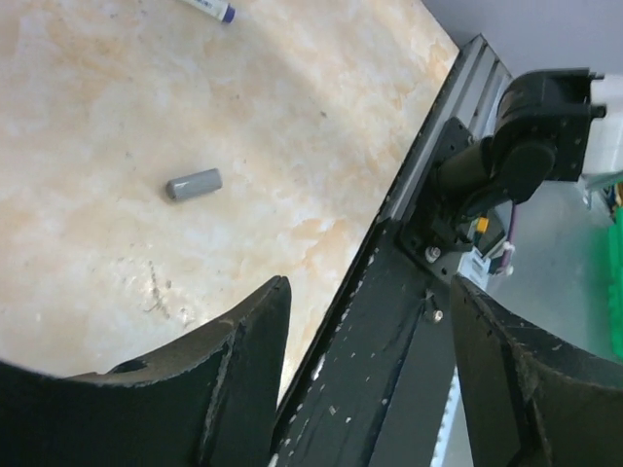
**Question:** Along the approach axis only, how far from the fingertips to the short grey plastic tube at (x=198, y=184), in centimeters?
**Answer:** 10.6

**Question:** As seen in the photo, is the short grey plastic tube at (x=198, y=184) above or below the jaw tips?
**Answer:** above

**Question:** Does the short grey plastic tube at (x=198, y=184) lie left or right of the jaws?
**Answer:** left

